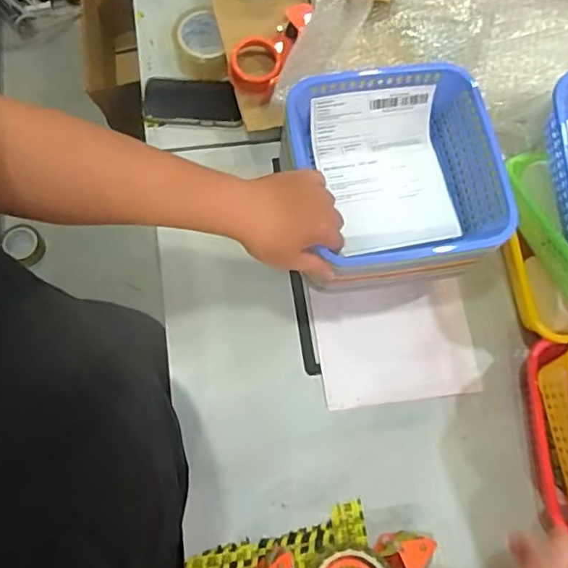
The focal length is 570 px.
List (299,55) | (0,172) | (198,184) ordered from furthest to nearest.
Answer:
(299,55), (198,184), (0,172)

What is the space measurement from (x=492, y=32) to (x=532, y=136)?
0.510 feet

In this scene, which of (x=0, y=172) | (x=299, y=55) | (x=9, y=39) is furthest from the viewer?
(x=9, y=39)

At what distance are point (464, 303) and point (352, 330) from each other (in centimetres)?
16.2

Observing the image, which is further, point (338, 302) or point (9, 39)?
point (9, 39)

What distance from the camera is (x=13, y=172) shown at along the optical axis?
38.5 cm

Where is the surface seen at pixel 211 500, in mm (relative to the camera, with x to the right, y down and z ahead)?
(-89, 254, 712)

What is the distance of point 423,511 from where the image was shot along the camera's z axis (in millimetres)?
732

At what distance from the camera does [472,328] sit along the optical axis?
0.798 meters

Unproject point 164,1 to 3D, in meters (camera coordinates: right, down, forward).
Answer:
(-0.198, -0.467, 0.895)

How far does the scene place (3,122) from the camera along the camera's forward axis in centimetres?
37.5

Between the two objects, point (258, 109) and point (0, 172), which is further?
point (258, 109)

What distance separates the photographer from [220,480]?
0.721m

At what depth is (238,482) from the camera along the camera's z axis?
722mm

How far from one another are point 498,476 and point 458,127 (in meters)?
0.427

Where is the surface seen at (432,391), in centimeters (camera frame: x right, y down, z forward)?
(18.8, 13.4, 76.3)

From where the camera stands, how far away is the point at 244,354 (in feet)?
2.492

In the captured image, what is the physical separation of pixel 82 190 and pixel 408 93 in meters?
0.418

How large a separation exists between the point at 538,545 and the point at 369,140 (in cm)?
46.7

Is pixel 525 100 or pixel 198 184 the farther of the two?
pixel 525 100

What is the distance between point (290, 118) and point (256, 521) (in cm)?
47.9

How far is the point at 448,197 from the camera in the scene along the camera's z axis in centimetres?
69.3

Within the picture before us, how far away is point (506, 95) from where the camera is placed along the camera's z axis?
2.433 feet
